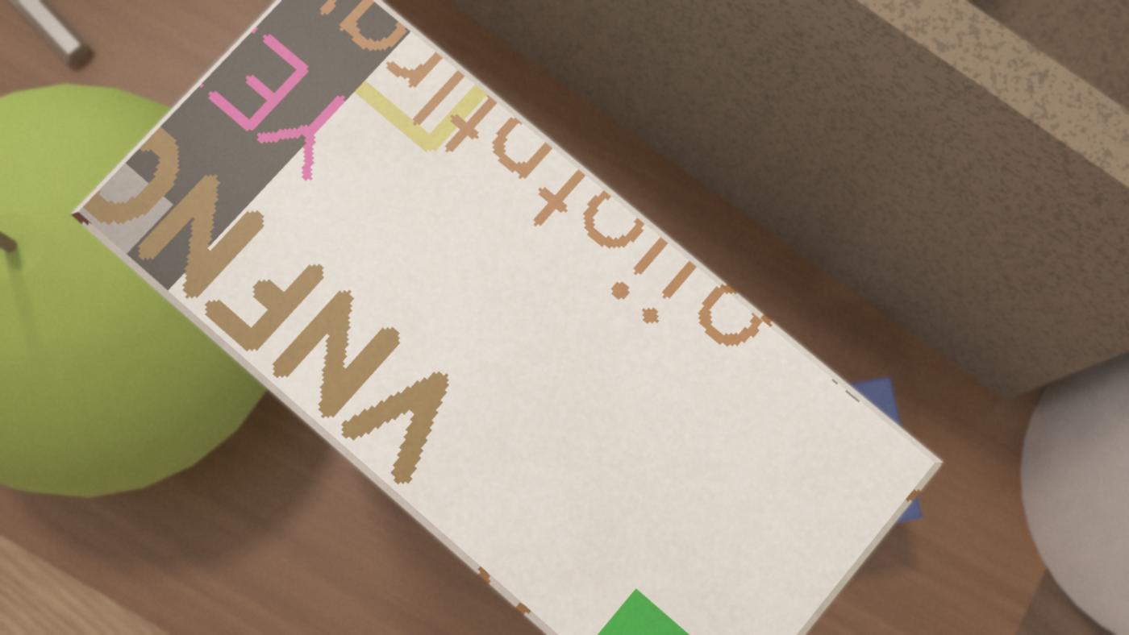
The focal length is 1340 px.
Depth to the spot at pixel (x=782, y=398), please. Answer in centimetres. Format: JSON
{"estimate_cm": 14.0}

What's the depth to the spot at pixel (x=3, y=454), in centimetres? Format: JSON
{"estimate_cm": 24.6}

Depth estimate for the spot at pixel (x=966, y=571), please. Answer in centimetres. Format: JSON
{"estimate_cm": 30.1}

